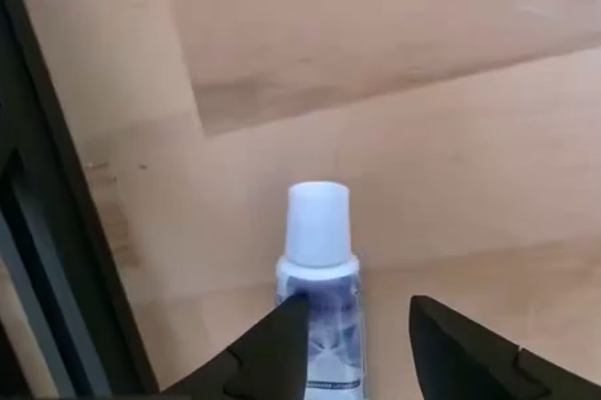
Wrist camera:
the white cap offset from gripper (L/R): Left 1.2cm.
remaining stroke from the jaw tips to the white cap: 1.7cm.
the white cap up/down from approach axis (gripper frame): Up 2.2cm.
